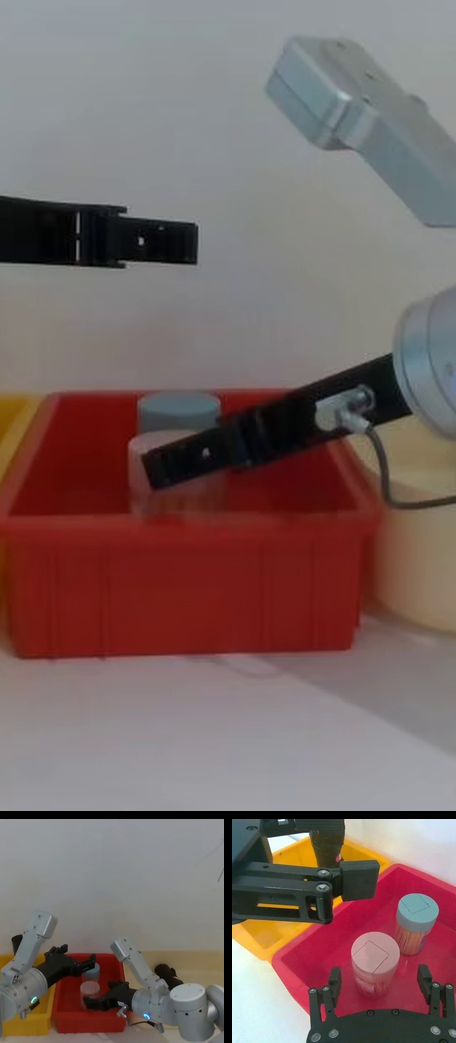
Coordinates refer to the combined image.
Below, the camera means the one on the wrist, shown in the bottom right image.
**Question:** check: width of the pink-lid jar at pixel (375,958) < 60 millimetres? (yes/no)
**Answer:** Yes

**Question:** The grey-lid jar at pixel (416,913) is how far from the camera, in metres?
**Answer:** ~0.219 metres

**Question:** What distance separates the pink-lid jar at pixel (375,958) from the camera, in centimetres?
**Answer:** ~18.2 centimetres

